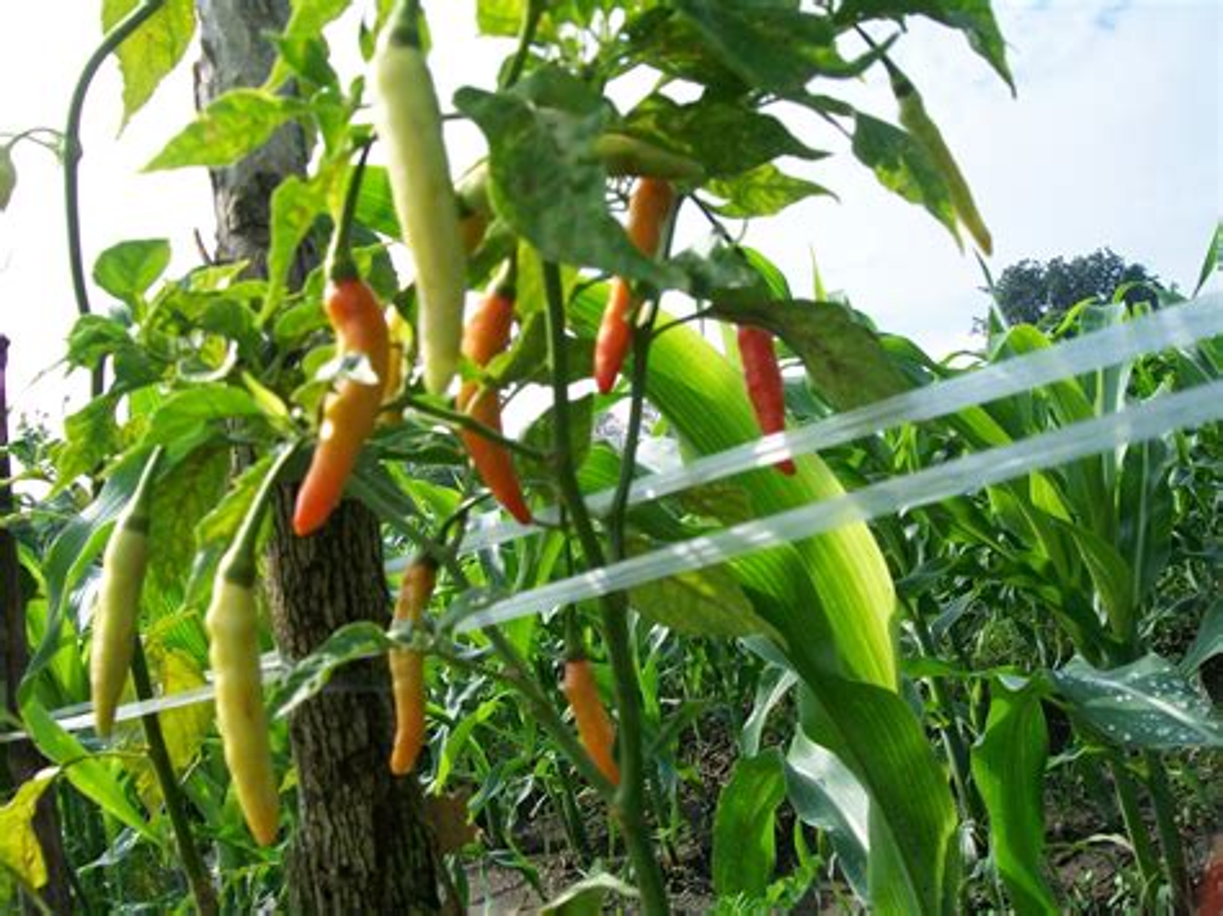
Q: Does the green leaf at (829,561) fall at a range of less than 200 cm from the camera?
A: yes
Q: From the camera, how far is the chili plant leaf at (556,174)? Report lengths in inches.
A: Maybe 24.7 in.
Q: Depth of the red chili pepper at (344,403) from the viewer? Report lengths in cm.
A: Close to 66.2 cm.
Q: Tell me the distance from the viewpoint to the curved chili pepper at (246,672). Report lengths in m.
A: I'd estimate 0.685 m.
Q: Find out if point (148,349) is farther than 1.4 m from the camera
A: no
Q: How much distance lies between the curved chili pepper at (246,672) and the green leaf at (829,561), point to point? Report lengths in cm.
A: Roughly 46.9 cm.
